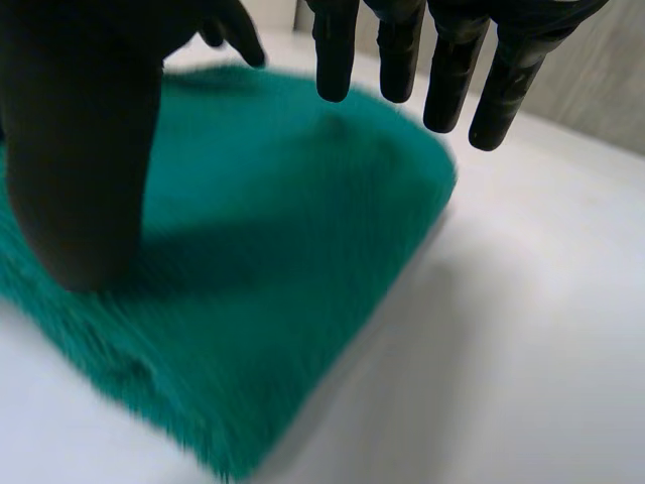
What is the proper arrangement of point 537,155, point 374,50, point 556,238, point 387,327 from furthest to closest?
point 374,50, point 537,155, point 556,238, point 387,327

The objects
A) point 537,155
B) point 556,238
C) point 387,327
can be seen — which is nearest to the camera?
point 387,327

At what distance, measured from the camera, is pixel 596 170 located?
40.1cm

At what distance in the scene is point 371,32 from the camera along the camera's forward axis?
0.72 meters

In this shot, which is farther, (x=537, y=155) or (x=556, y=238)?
(x=537, y=155)

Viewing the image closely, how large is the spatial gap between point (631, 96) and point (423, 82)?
270 millimetres

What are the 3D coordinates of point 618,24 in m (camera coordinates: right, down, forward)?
(0.360, -0.257, 0.473)

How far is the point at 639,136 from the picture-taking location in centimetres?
48.8

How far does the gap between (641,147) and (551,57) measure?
0.16 meters

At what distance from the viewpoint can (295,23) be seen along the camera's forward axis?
0.84 m

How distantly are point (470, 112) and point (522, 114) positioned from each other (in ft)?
0.37

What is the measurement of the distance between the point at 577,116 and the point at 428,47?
0.840 feet

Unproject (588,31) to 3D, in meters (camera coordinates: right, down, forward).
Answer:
(0.339, -0.261, 0.495)

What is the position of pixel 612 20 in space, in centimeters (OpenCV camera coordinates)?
(35.4, -26.3, 47.6)

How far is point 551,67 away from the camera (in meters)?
0.53

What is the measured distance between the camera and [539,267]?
0.740ft

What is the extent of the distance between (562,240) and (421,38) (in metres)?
0.52

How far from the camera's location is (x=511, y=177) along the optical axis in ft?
1.08

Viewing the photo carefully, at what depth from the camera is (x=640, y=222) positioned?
305mm

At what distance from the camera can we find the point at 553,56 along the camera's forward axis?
529 mm

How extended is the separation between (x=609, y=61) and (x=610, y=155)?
125mm
